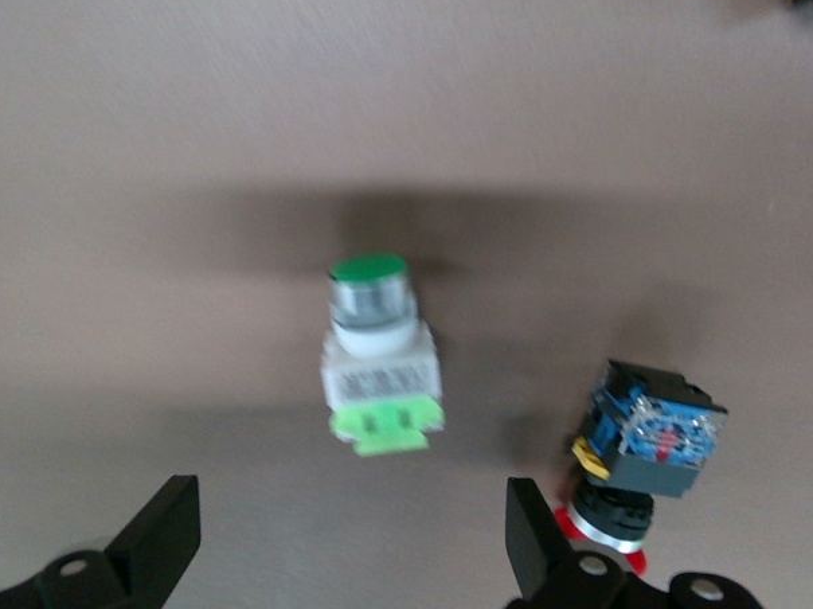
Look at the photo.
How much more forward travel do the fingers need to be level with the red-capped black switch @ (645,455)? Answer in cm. Estimated 1.9 cm.
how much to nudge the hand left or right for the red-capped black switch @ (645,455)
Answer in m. Something like 0.102 m to the right.
